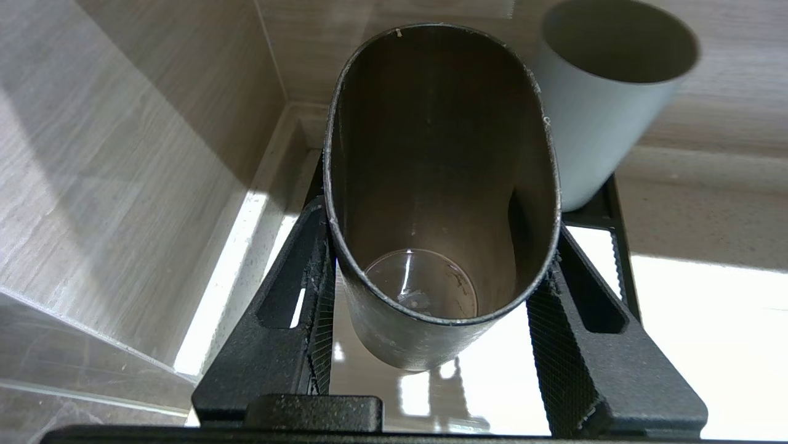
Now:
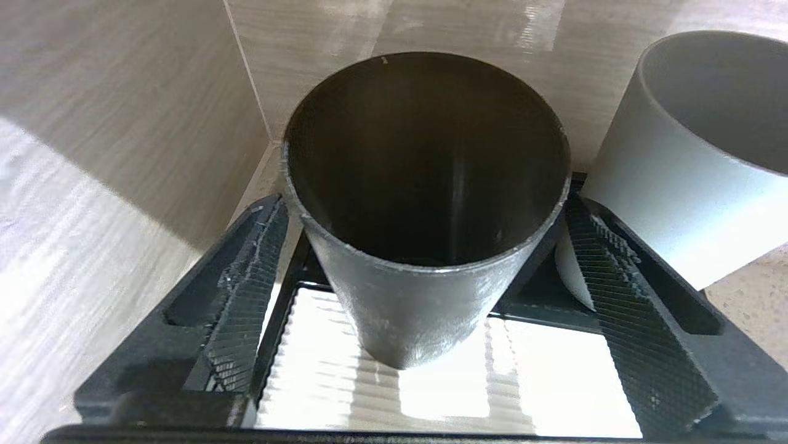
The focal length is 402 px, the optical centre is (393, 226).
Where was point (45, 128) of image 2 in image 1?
[157, 77]
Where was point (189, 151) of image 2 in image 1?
[232, 103]
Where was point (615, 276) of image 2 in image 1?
on the gripper
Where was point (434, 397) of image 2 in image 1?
hidden
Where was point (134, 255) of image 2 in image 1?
[202, 175]
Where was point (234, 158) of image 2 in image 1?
[262, 113]
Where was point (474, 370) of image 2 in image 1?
hidden
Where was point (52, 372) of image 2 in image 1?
[162, 243]
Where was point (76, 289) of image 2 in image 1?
[172, 190]
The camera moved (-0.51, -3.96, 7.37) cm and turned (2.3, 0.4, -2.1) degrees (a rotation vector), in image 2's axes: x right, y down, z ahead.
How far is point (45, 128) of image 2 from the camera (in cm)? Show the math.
Match in image 1: (157, 77)
Lens distortion: small
With the camera's turn undone = (157, 77) rotated by (-2.3, -0.4, 2.1) degrees = (162, 86)
Shift in x = 162 - 45 = 117 px
Pixels from centre = 162 - 393 = -231 px
Depth = (focal length * move right - pixels from centre * move ahead) / shift = (402 * (-0.51) - (-231) * 7.37) / 117 = (-205.02 - (-1702.47)) / 117 = 1497.45 / 117 = 12.8 cm
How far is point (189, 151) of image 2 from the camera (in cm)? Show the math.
Match in image 1: (232, 103)
Lens distortion: small
With the camera's turn undone = (232, 103) rotated by (-2.3, -0.4, 2.1) degrees = (235, 114)
Shift in x = 235 - 189 = 46 px
Pixels from centre = 235 - 393 = -158 px
Depth = (focal length * move right - pixels from centre * move ahead) / shift = (402 * (-0.51) - (-158) * 7.37) / 46 = (-205.02 - (-1164.46)) / 46 = 959.44 / 46 = 20.9 cm
